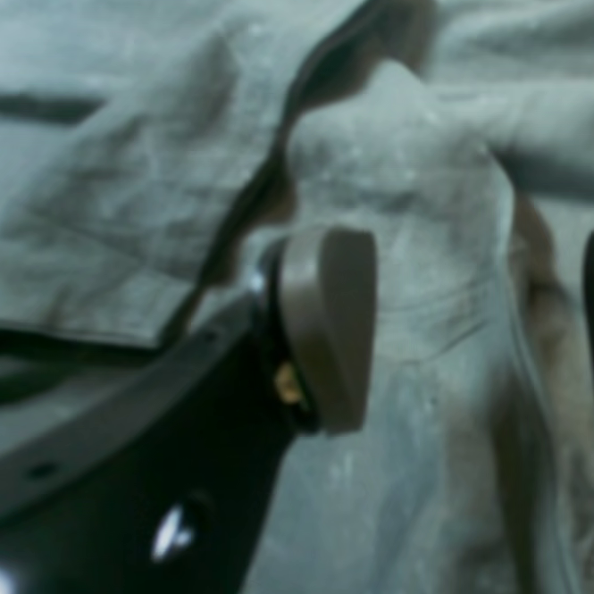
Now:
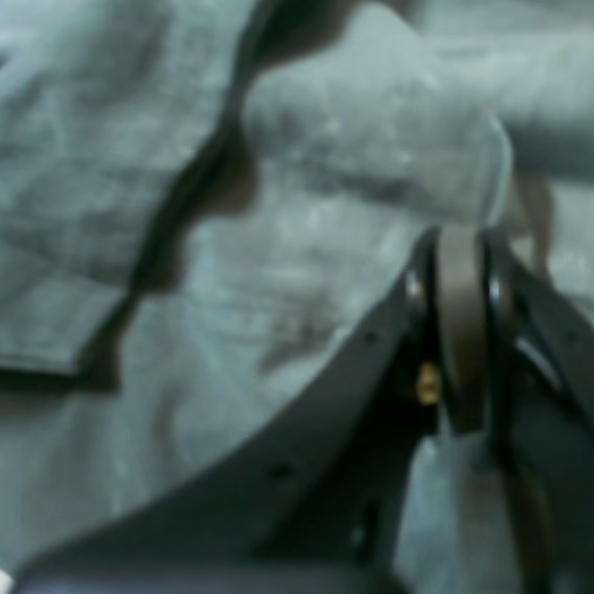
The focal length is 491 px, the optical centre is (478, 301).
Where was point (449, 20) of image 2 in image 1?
[449, 72]
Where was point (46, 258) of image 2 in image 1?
[137, 258]
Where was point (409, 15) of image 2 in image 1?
[417, 69]
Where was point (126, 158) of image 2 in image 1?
[199, 181]
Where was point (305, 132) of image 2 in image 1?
[334, 157]
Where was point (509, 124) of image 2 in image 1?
[494, 149]
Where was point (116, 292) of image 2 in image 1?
[187, 285]
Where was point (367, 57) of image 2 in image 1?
[386, 103]
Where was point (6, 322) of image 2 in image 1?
[102, 307]
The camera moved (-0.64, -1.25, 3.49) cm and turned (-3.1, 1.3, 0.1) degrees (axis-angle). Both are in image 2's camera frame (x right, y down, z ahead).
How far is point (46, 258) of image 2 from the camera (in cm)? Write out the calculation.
Same point in image 1: (137, 258)
Lens distortion: small
Without the rotation = (137, 258) rotated by (3.1, -1.3, -0.1) degrees = (118, 231)
Parallax in x = 118 - 46 = 72 px
Pixels from centre = 118 - 478 = -360 px
Depth = (focal length · move right - pixels from centre · move ahead) / parallax = (491 · (-0.64) - (-360) · 3.49) / 72 = (-314.24 - (-1256.4)) / 72 = 942.16 / 72 = 13.1 cm
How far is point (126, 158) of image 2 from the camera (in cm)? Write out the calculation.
Same point in image 1: (199, 181)
Lens distortion: small
Without the rotation = (199, 181) rotated by (3.1, -1.3, -0.1) degrees = (179, 151)
Parallax in x = 179 - 126 = 53 px
Pixels from centre = 179 - 478 = -299 px
Depth = (focal length · move right - pixels from centre · move ahead) / parallax = (491 · (-0.64) - (-299) · 3.49) / 53 = (-314.24 - (-1043.51)) / 53 = 729.27 / 53 = 13.8 cm
